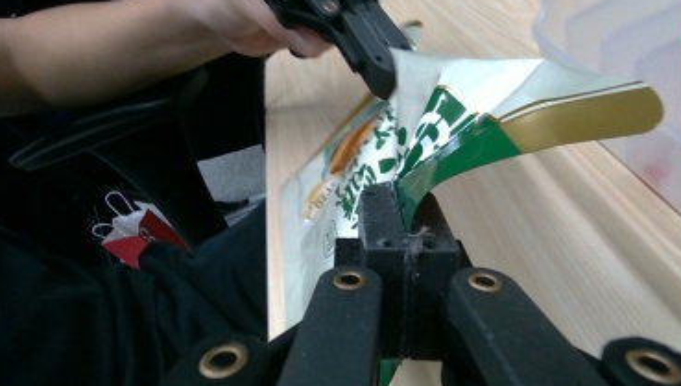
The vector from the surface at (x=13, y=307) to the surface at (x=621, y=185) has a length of 35.6 cm.
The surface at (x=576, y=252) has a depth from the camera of 17.5 cm.
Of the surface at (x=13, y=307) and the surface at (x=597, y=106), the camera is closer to the surface at (x=597, y=106).
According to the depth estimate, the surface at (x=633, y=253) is 16.4 cm from the camera.
